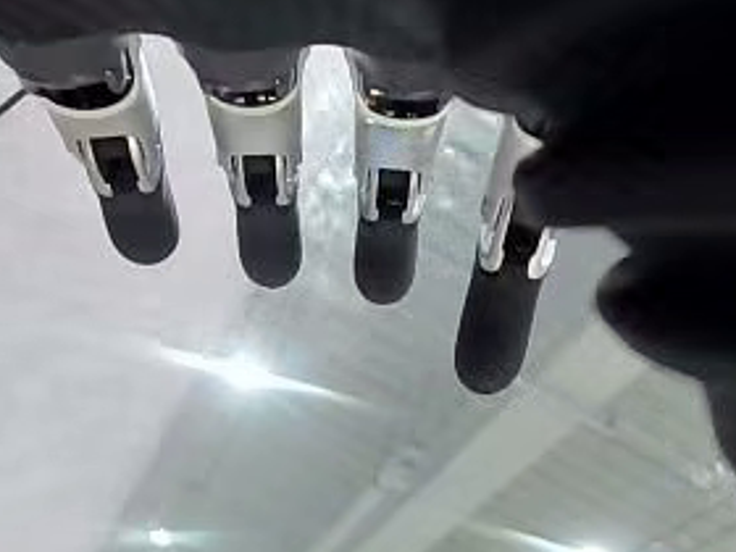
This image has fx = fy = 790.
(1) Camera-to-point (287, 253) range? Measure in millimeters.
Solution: about 175 millimetres
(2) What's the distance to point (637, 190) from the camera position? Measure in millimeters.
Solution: about 75 millimetres
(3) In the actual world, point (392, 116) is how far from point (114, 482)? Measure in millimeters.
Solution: about 354 millimetres
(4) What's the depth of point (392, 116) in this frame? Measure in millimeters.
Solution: about 149 millimetres
